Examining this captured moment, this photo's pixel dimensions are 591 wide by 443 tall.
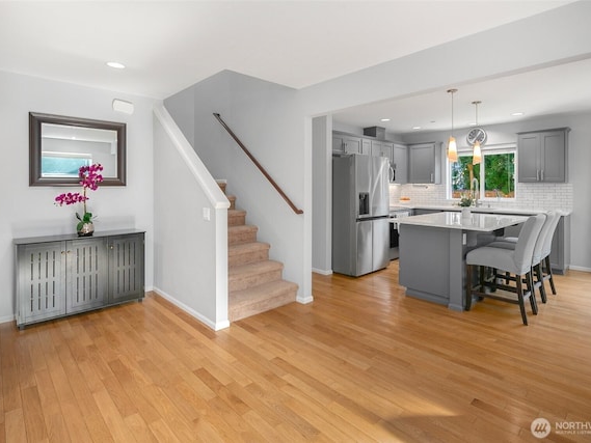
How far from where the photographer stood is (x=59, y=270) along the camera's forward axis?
3.36 meters

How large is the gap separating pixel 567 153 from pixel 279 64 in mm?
5055

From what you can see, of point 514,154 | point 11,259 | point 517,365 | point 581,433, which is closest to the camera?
point 581,433

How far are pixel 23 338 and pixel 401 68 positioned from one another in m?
3.93

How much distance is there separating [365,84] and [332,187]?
7.65 feet

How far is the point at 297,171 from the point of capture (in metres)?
3.97

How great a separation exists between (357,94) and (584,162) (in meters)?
4.52

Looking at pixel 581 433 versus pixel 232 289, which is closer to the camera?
pixel 581 433

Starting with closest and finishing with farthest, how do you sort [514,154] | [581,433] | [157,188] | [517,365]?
[581,433] < [517,365] < [157,188] < [514,154]

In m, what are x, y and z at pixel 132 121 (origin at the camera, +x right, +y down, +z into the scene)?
(-1.91, -1.17, 4.16)

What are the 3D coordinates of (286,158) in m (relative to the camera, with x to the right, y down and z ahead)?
(-0.11, -0.73, 4.10)

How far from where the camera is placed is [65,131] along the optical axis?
3.68 m

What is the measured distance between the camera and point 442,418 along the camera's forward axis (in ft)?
6.59

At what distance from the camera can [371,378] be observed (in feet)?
7.99

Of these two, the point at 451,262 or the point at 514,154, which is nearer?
the point at 451,262

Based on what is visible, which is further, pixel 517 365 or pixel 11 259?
pixel 11 259

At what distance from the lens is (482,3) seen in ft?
7.07

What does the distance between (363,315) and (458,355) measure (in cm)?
104

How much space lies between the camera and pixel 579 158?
5.61 metres

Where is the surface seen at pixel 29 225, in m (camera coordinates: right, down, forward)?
(-2.64, 0.04, 3.52)

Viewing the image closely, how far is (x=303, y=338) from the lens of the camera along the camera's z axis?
3063mm

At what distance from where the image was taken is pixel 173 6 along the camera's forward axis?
2.19 metres

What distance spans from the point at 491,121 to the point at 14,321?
289 inches
